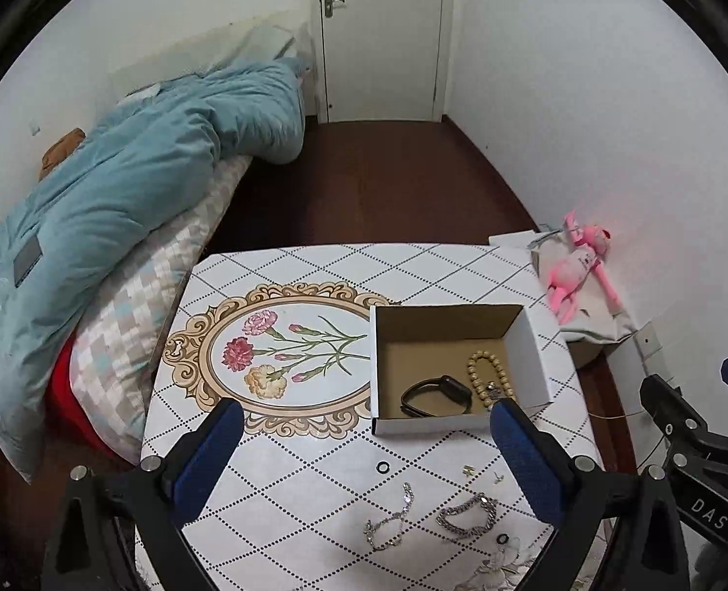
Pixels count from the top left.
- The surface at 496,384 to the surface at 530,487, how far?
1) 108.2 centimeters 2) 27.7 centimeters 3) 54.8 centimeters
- 2
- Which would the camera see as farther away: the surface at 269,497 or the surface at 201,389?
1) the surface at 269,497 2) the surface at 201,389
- 2
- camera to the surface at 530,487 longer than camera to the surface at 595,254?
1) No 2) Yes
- 1
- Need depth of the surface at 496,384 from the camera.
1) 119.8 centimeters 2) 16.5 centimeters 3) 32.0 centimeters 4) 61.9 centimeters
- 3
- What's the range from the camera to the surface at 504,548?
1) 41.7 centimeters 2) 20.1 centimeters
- 2
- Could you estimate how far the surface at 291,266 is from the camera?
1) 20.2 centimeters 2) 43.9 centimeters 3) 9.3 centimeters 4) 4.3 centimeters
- 2
